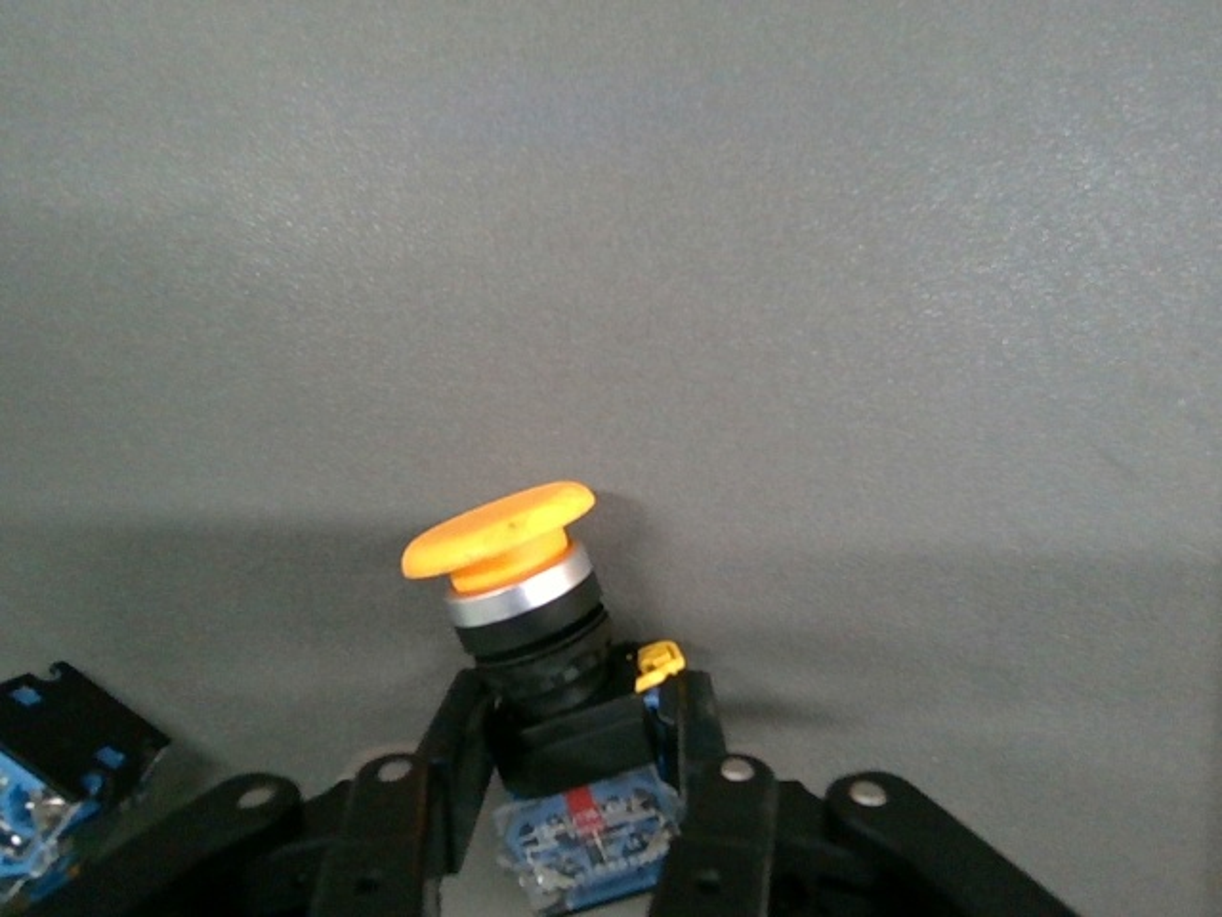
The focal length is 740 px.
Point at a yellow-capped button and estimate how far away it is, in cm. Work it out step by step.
Pixel: (493, 545)
Opposite edges: (410, 578), (586, 510)
Size in pixels = √((586 - 410)² + (578 - 510)²) = 189 px
True size ≈ 3.8 cm
Distance = focal length · true size / size in pixels = 740 · 3.8 / 189 = 14.9 cm
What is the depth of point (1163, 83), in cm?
15.3
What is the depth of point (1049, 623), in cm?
16.3
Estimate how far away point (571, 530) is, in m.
0.166
